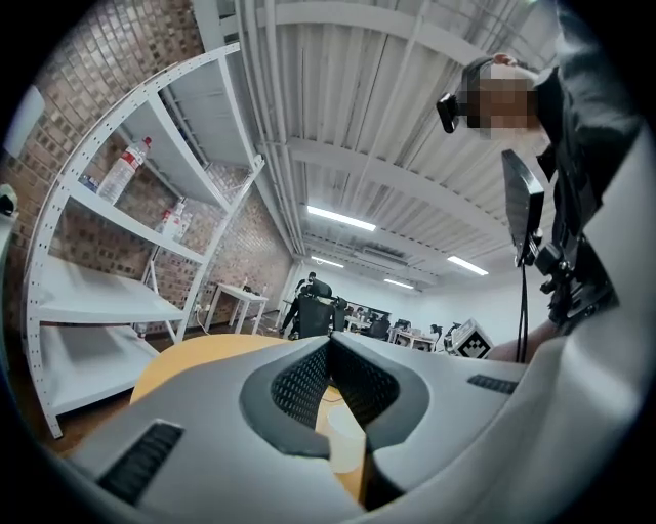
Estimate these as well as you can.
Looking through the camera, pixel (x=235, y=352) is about 436 mm away.
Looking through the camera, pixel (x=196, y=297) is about 1482 mm away.
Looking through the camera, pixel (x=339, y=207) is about 2942 mm away.
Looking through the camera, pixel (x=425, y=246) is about 3189 mm away.
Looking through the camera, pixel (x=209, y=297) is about 1727 mm away.
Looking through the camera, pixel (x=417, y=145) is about 1365 mm away.
